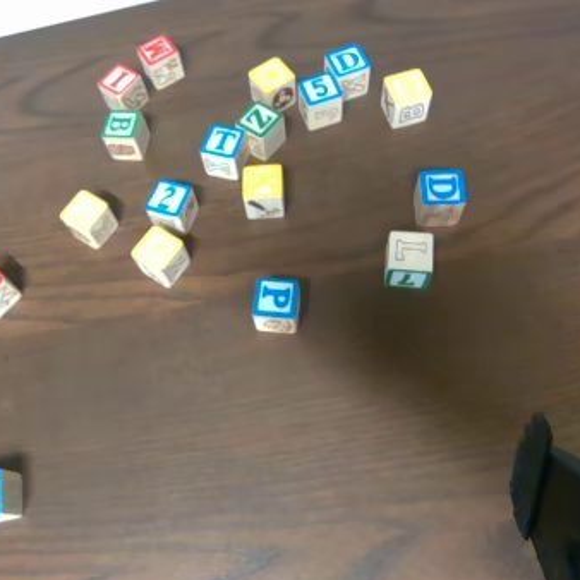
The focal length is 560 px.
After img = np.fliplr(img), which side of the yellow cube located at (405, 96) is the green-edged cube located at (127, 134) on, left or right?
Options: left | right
right
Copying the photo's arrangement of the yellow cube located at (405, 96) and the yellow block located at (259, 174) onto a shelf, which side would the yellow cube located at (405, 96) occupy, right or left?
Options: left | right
right
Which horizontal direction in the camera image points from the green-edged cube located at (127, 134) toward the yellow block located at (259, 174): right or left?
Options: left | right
right
